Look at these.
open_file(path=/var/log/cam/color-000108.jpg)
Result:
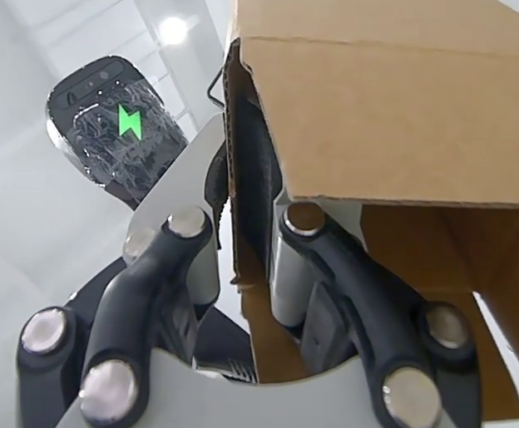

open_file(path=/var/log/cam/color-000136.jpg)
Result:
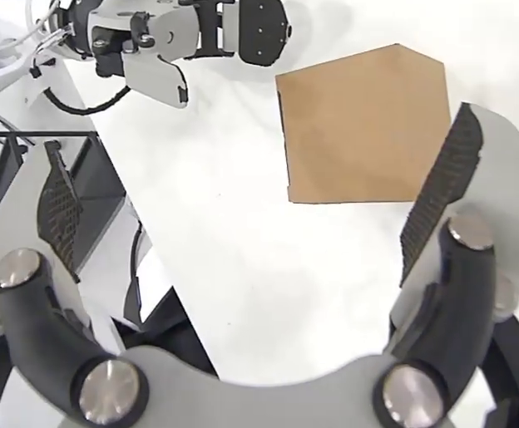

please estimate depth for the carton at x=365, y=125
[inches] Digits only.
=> 8.3
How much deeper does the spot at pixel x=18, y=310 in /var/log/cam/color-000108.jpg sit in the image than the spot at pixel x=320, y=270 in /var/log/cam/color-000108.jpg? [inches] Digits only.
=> 155.0
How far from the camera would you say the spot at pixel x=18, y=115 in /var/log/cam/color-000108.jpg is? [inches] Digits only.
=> 130.3
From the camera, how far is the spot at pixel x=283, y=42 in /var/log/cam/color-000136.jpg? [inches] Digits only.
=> 11.2
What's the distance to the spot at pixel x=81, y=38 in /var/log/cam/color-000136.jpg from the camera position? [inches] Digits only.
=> 10.6
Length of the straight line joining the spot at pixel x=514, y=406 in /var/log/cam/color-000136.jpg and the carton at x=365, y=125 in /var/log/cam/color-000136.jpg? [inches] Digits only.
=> 6.1
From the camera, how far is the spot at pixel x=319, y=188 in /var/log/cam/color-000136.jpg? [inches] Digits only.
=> 9.3
